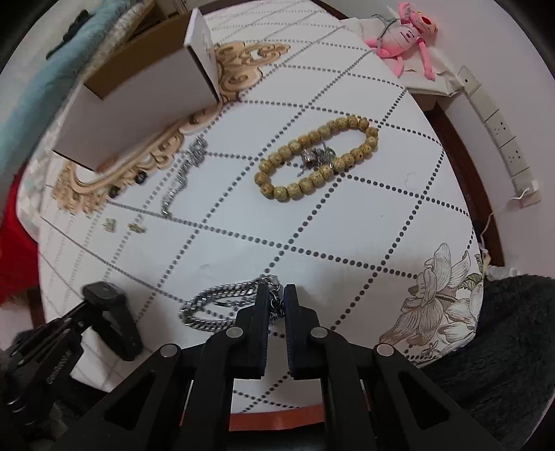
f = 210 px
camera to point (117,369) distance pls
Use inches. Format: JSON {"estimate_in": 5.5}
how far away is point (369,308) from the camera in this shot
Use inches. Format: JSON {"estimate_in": 4.8}
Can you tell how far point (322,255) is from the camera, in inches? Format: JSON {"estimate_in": 5.2}
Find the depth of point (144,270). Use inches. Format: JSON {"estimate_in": 5.8}
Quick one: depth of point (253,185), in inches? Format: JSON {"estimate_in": 5.7}
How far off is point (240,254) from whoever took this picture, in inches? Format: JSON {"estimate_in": 5.5}
